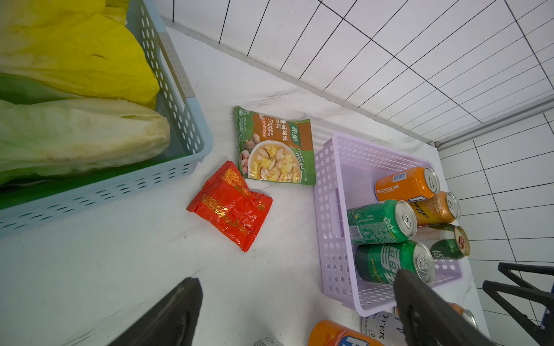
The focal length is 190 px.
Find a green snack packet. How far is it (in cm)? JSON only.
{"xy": [275, 146], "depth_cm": 34.3}
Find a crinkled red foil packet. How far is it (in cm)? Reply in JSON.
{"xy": [235, 208], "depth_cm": 26.8}
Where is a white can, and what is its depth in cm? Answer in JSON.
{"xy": [381, 326], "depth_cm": 30.4}
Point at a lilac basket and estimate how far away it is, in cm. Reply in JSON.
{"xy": [353, 162], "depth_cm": 42.8}
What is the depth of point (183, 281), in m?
0.082
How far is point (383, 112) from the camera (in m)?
0.582
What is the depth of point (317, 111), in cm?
44.3
